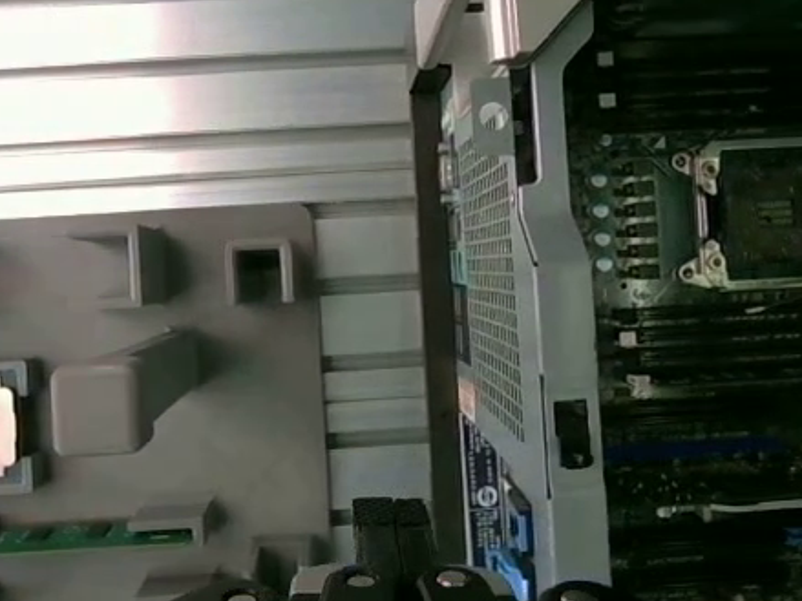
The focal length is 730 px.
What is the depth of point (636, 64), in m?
0.361
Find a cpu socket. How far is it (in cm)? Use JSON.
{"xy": [775, 200], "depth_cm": 35.9}
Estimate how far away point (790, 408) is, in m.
0.359
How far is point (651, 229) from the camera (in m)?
0.357
